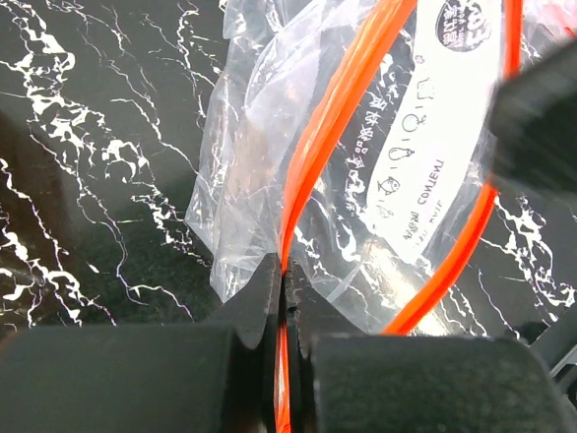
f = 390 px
depth check: point (x=487, y=302) vs point (x=182, y=391), which is farther
point (x=487, y=302)
depth check: point (x=251, y=49) vs point (x=147, y=187), which is farther
point (x=251, y=49)
Give me the depth of point (x=24, y=8). Report lengths in mm. Number only.
396
Can you tell how far point (x=94, y=59) is from the camera? Report lengths in mm. Number only.
392
I need to know if point (x=63, y=135) is closer than 200 mm to the camera. (yes/no)
no
How far from point (x=487, y=302) is point (x=147, y=187)? Report lengths in mm. Number only.
355
Q: distance between point (x=182, y=391) and point (x=63, y=135)? Report lengths in mm. Number only.
400
